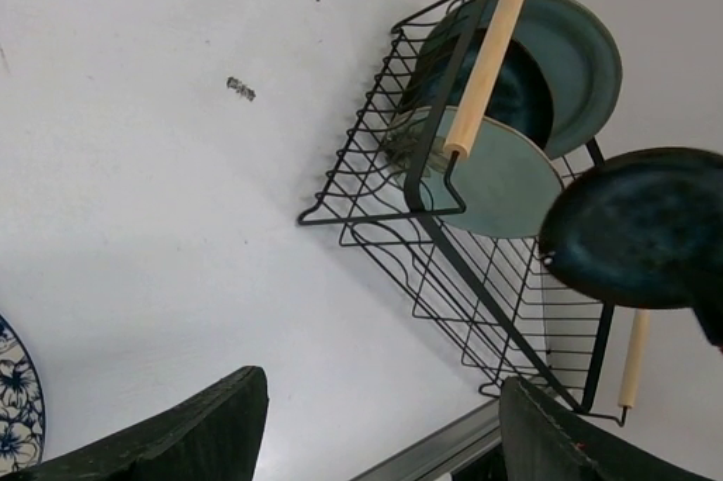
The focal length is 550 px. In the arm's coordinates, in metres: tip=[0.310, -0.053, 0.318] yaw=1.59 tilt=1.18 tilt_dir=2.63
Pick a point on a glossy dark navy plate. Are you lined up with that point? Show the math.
Glossy dark navy plate: pixel (661, 227)
Going straight down, the gripper lands at: (31, 357)
Error right in the image ≈ 0.389 m
Error up in the image ≈ 0.112 m
Image right, in the arm's axes = (cos(yaw), sin(yaw)) = (cos(1.59), sin(1.59)) = (-0.019, 1.000)
Image up, in the arm's axes = (-sin(yaw), cos(yaw)) = (-1.000, -0.019)
Move = error right · image right + error up · image up = 0.389 · (-0.019, 1.000) + 0.112 · (-1.000, -0.019) = (-0.119, 0.387) m
Target = tip + move = (0.310, -0.053) + (-0.119, 0.387) = (0.191, 0.334) m
Distance to move = √((-0.119)² + 0.387²) = 0.405 m
Lined up (within 0.02 m)? 0.405 ≥ 0.02, so no
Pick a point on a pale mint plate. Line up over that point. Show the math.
Pale mint plate: pixel (494, 186)
Going straight down, the gripper lands at: (31, 357)
Error right in the image ≈ 0.363 m
Error up in the image ≈ 0.167 m
Image right, in the arm's axes = (cos(yaw), sin(yaw)) = (cos(1.59), sin(1.59)) = (-0.019, 1.000)
Image up, in the arm's axes = (-sin(yaw), cos(yaw)) = (-1.000, -0.019)
Move = error right · image right + error up · image up = 0.363 · (-0.019, 1.000) + 0.167 · (-1.000, -0.019) = (-0.174, 0.360) m
Target = tip + move = (0.310, -0.053) + (-0.174, 0.360) = (0.136, 0.307) m
Distance to move = √((-0.174)² + 0.360²) = 0.400 m
Lined up already (within 0.02 m)? 0.400 ≥ 0.02, so no
